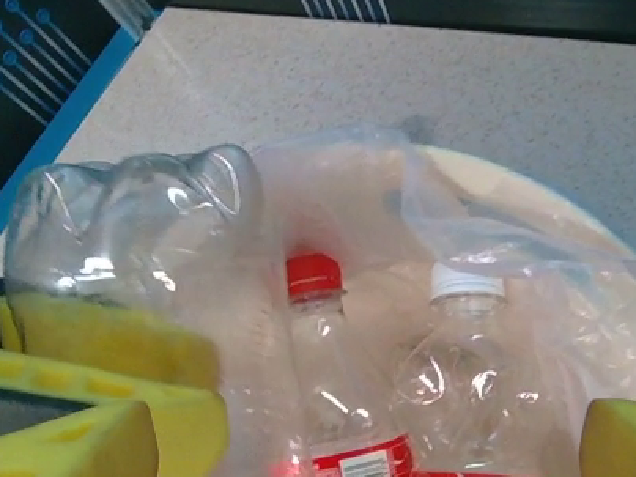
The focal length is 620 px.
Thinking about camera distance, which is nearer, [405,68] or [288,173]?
[288,173]

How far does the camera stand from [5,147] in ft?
2.728

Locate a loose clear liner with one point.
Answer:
(498,221)

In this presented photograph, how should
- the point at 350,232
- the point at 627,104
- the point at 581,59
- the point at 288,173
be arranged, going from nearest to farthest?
the point at 288,173
the point at 350,232
the point at 627,104
the point at 581,59

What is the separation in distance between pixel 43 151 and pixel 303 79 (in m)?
0.385

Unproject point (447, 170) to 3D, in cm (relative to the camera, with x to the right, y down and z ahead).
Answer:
(4.5, -2.3, 21.0)

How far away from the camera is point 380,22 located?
695 millimetres

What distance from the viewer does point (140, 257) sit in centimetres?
17.8

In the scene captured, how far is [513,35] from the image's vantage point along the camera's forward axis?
0.610m

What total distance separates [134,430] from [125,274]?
93mm

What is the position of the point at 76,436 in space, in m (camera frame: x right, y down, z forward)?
(-0.031, 0.025, 0.083)

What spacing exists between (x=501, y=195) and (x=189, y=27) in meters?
0.730

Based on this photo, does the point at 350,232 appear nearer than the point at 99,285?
No

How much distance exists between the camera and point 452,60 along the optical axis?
625 mm

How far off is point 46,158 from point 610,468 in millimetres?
860

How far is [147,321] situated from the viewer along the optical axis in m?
0.175

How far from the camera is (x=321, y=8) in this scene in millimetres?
725

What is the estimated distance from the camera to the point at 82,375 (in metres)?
0.141
